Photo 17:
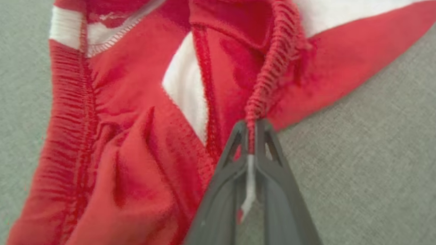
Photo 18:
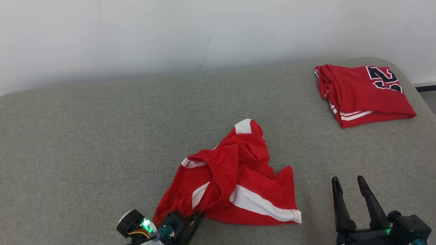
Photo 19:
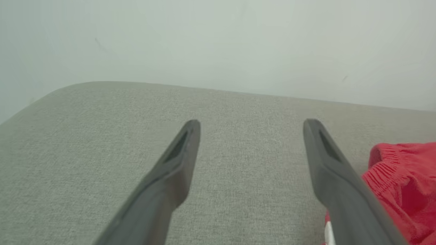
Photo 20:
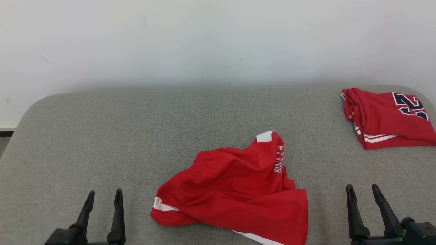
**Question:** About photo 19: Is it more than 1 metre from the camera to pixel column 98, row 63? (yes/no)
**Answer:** no

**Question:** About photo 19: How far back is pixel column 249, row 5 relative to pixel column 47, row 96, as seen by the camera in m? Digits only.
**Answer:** 0.113

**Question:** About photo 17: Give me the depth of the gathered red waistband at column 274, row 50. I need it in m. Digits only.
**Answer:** 0.115

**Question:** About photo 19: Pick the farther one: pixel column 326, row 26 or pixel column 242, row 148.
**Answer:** pixel column 326, row 26

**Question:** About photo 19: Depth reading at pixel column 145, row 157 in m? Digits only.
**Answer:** 0.303

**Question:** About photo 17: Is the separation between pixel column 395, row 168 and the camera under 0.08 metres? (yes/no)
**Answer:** no

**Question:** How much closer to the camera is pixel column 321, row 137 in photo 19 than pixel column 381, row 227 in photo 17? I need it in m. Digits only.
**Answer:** 0.021

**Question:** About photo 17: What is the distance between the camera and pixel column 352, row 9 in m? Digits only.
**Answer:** 0.131

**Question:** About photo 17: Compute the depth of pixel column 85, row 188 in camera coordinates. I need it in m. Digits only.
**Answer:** 0.131

